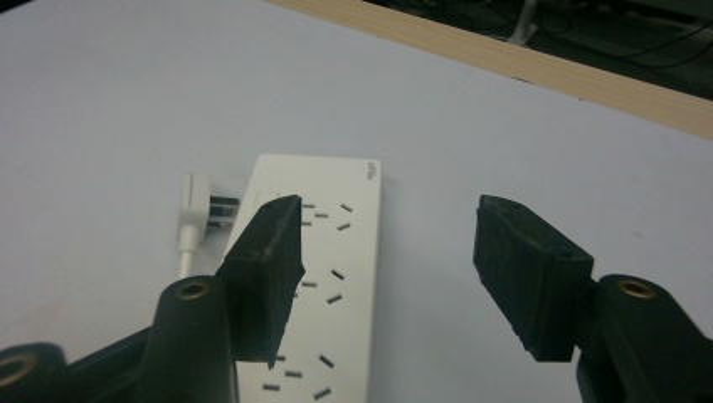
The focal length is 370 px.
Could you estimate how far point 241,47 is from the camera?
1.241ft

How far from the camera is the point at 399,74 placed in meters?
0.340

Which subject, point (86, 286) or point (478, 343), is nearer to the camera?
point (478, 343)

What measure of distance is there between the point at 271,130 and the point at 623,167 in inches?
10.59

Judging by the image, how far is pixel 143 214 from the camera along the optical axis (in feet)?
0.825

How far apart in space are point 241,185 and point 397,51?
0.692ft

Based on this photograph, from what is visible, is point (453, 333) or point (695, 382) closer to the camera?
point (695, 382)

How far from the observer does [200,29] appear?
40.5cm

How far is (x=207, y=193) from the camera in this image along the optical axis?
22.2 cm

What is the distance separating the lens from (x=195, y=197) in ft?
0.713

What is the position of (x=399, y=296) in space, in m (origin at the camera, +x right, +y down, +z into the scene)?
(0.025, 0.056, 0.213)

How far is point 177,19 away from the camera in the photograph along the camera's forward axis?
1.379ft

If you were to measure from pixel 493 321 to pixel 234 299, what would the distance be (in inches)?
6.75

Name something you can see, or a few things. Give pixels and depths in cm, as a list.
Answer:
- strip (337, 244): 20.6 cm
- plug (195, 222): 21.5 cm

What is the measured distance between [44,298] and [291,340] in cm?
16.0

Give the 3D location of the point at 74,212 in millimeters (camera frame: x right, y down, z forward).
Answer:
(-197, 8, 254)

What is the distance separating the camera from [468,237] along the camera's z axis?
0.234 meters

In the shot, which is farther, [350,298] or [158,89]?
[158,89]
